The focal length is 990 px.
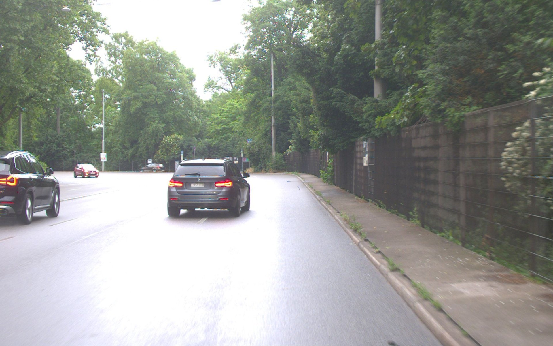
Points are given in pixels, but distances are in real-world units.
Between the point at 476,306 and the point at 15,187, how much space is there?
45.2ft

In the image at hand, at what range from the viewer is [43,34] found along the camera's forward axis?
224ft

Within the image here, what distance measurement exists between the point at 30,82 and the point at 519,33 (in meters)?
64.6

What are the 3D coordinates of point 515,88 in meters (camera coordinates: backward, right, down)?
(-14.91, 3.63, -1.22)

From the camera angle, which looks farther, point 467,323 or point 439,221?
point 439,221

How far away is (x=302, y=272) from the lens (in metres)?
12.8

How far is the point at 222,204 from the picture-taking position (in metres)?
23.4

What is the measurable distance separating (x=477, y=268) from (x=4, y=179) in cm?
1198

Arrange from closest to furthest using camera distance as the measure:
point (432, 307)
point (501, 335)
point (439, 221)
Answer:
point (501, 335) < point (432, 307) < point (439, 221)

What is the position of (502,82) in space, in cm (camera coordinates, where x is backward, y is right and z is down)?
(-1548, 357, -136)

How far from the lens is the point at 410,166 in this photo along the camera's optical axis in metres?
21.3

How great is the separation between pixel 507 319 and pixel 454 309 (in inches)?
27.0

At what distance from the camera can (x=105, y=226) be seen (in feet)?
68.4

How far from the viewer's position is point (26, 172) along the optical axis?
68.0ft

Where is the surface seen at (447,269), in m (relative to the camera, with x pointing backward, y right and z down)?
(-11.92, 2.09, 1.20)

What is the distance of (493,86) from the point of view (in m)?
16.8

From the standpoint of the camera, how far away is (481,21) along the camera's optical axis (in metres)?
15.9

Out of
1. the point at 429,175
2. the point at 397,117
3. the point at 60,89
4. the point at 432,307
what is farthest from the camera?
the point at 60,89

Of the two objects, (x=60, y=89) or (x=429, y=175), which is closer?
(x=429, y=175)

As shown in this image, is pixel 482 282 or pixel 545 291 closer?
pixel 545 291

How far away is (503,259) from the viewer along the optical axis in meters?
12.6

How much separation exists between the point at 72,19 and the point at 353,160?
38.0m

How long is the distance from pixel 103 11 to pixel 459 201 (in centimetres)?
6789
